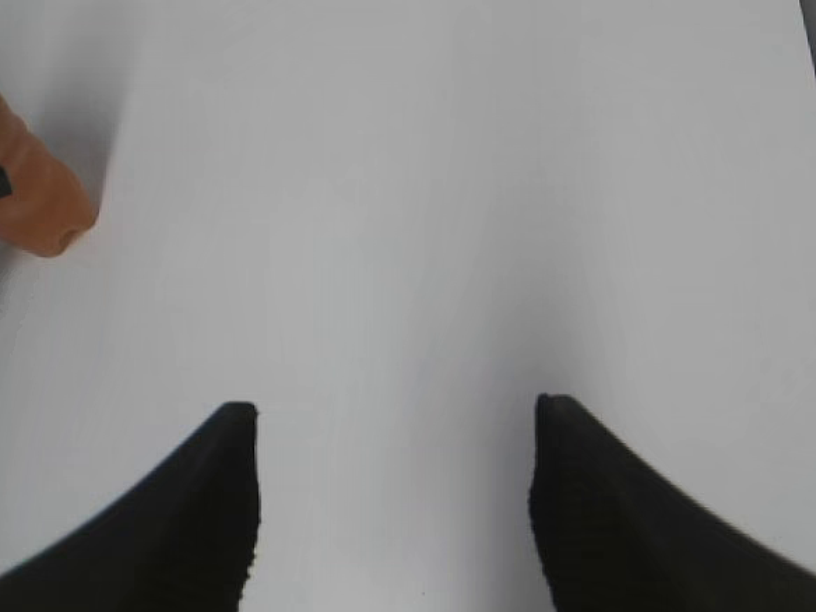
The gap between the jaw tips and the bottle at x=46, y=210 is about 14.7 inches.
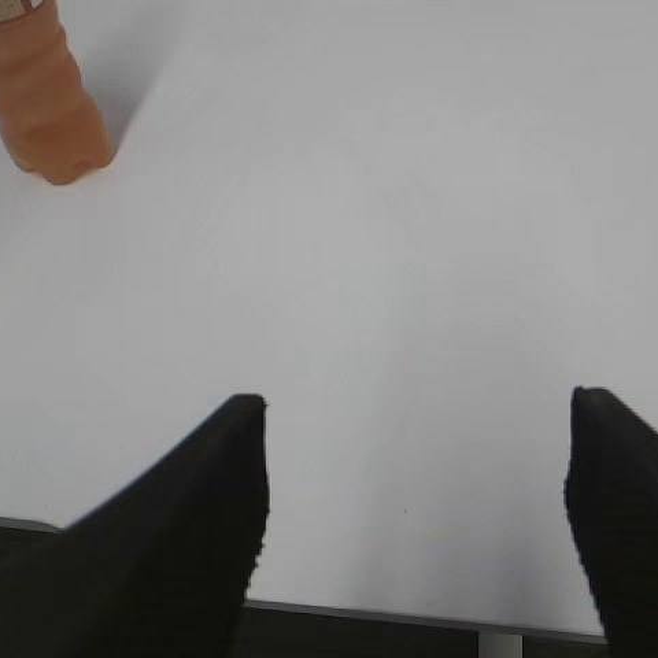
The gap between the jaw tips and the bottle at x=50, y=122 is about 15.5 inches.
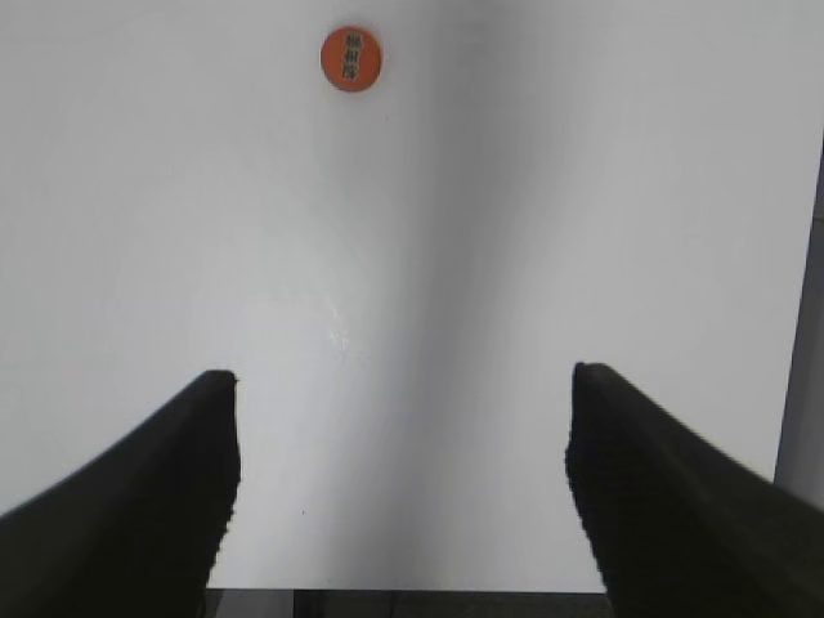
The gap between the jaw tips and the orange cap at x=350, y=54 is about 8.4 inches.
